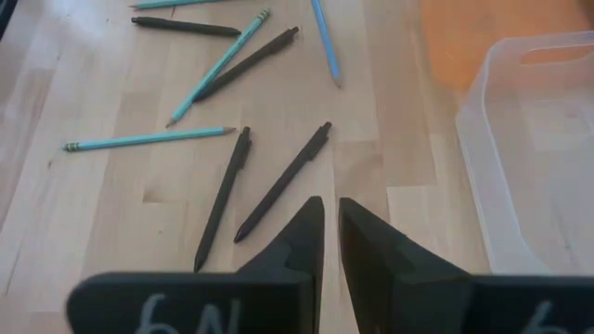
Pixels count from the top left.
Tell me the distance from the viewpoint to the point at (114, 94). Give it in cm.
Approximately 34.3 cm
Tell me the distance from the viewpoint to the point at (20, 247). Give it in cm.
Approximately 28.4 cm
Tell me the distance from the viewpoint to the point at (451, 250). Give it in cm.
Approximately 25.7 cm
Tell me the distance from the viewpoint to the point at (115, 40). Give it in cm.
Approximately 37.4 cm
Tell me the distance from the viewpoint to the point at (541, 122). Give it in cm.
Approximately 29.0 cm
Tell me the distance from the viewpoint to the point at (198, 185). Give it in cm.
Approximately 29.5 cm
